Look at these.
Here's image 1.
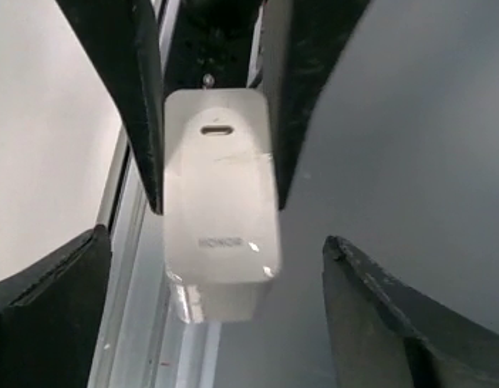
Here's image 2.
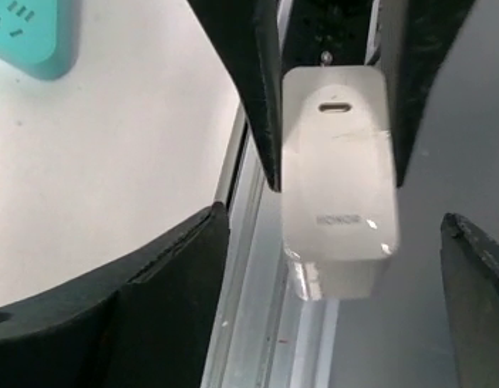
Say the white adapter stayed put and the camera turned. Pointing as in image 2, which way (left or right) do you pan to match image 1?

right

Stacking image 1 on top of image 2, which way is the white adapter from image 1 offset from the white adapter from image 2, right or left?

left

